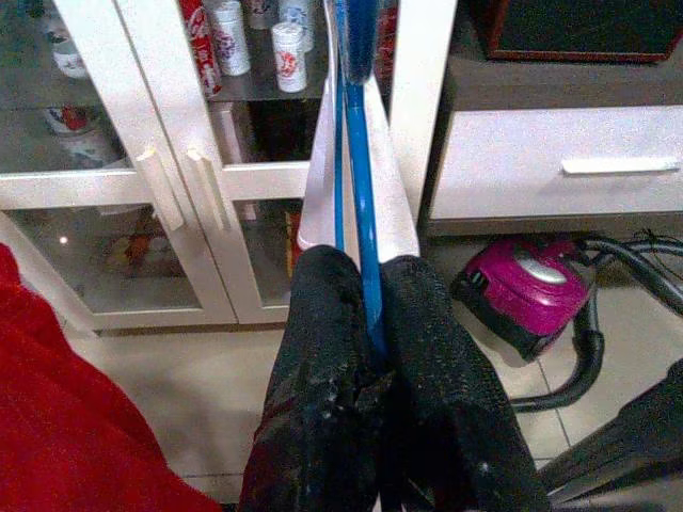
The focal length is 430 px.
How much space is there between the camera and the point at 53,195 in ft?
2.258

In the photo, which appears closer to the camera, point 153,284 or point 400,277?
point 400,277

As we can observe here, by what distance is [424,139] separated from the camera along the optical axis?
60.4cm

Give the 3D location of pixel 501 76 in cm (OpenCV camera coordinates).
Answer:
(21.0, -23.2, 57.0)

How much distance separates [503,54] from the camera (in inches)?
22.50

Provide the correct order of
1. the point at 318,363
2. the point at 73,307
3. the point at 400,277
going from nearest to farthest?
the point at 318,363, the point at 400,277, the point at 73,307

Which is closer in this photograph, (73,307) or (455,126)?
(455,126)

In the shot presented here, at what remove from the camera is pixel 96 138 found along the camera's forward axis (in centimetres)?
72.4

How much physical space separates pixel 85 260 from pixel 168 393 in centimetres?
31.9

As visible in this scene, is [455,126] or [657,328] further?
[657,328]

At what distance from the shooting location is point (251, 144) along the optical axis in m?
0.666

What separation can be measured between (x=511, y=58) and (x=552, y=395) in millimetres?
677

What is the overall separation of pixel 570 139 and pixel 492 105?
0.440 ft

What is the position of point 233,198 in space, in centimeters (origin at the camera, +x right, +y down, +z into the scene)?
(-17.4, -8.4, 69.1)

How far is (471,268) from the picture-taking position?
88.4 centimetres

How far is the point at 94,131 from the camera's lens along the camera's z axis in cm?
74.0

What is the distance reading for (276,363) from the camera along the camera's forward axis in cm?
6.8

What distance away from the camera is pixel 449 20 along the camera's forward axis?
48.7cm

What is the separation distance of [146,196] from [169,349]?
1.378ft

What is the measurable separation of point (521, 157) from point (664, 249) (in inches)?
27.82

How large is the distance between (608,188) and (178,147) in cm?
65.6

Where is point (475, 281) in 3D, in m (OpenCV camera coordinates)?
(0.272, 0.060, 0.885)

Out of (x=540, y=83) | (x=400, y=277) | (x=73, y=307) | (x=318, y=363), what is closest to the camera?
(x=318, y=363)
